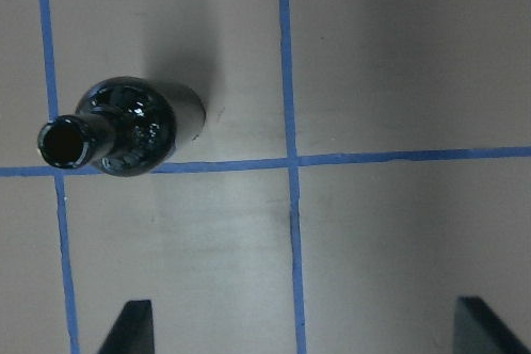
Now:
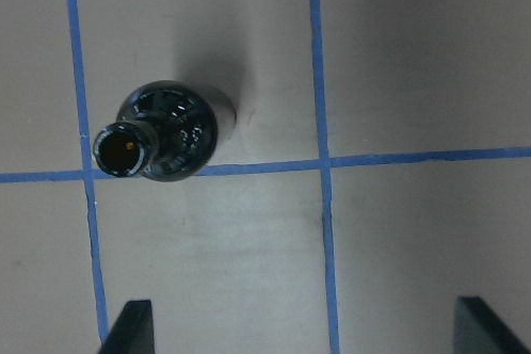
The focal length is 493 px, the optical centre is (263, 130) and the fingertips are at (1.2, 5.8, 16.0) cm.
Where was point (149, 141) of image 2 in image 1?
[94, 134]
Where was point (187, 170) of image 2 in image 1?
[145, 165]
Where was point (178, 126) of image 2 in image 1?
[133, 121]
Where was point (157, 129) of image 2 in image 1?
[113, 124]
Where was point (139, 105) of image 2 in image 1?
[96, 99]
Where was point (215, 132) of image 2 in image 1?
[174, 128]
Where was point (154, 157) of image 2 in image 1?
[109, 151]
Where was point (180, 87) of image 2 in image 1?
[140, 84]
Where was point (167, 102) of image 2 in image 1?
[125, 98]
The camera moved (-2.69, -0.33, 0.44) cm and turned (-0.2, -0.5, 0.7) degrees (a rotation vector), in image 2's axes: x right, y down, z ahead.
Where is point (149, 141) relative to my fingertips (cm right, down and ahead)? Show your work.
In image 1: (94, 134)
Lens distortion: small
With the camera's turn undone = (94, 134) rotated by (0.2, 0.5, -0.7) degrees = (99, 134)
Parallax in x = 99 − 149 = -50 px
Pixels from centre = 99 − 263 = -164 px
Depth = (focal length × move right − pixels from centre × move ahead) / parallax = (493 × (-2.69) − (-164) × 0.44) / (-50) = (-1326.17 − (-72.16)) / (-50) = -1254.01 / (-50) = 25.1 cm
Right of the camera = (x − centre x) × depth / focal length = (149 − 263) × 25.1 / 493 = -5.8 cm
Down from the camera = (y − centre y) × depth / focal length = (141 − 130) × 25.1 / 493 = 0.6 cm
Offset = (right, down, depth) − fingertips = (-5.8, 0.6, 25.1) − (1.2, 5.8, 16.0) = (-7.0, -5.2, 9.1) cm
Would closing now pinch that exact spot? no
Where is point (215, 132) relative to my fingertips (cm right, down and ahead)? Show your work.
In image 1: (174, 128)
Lens distortion: small
With the camera's turn undone = (174, 128) rotated by (0.2, 0.5, -0.7) degrees = (178, 127)
Parallax in x = 178 − 215 = -37 px
Pixels from centre = 178 − 263 = -85 px
Depth = (focal length × move right − pixels from centre × move ahead) / parallax = (493 × (-2.69) − (-85) × 0.44) / (-37) = (-1326.17 − (-37.4)) / (-37) = -1288.77 / (-37) = 34.8 cm
Right of the camera = (x − centre x) × depth / focal length = (215 − 263) × 34.8 / 493 = -3.4 cm
Down from the camera = (y − centre y) × depth / focal length = (132 − 130) × 34.8 / 493 = 0.1 cm
Offset = (right, down, depth) − fingertips = (-3.4, 0.1, 34.8) − (1.2, 5.8, 16.0) = (-4.6, -5.7, 18.8) cm
Would closing now pinch that exact spot? no
